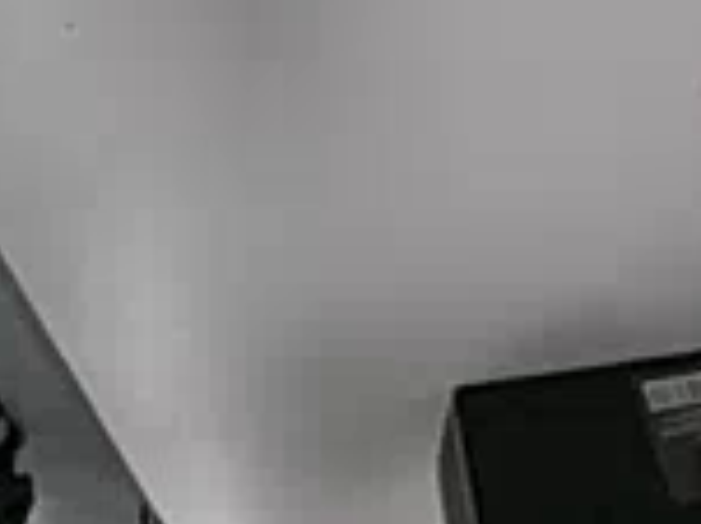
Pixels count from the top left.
<question>The surface at (234,252) to the surface at (656,53), how far?</question>
<answer>Close to 20.0 cm.</answer>
<question>Find the real distance, not the image one, between the surface at (20,401) and the surface at (591,410).</question>
<answer>They're about 179.2 cm apart.</answer>
<question>Camera distance of the surface at (656,53)?</question>
<answer>The depth is 37.3 cm.</answer>
<question>Is the surface at (624,76) located more distant from the camera compared to the surface at (591,410)? (Y/N)</question>
<answer>N.</answer>
<question>Give me the range from the camera to the surface at (234,252).</question>
<answer>Close to 45.2 cm.</answer>
<question>What depth would a depth sensor at the camera report for the surface at (20,401)?</question>
<answer>217.5 cm.</answer>
<question>Compute the norm of the vector from the surface at (605,136) to the surface at (624,76).</question>
<answer>About 3.8 cm, straight-line.</answer>
<question>The surface at (429,95) is how far from the camera?</question>
<answer>Roughly 37.6 cm.</answer>
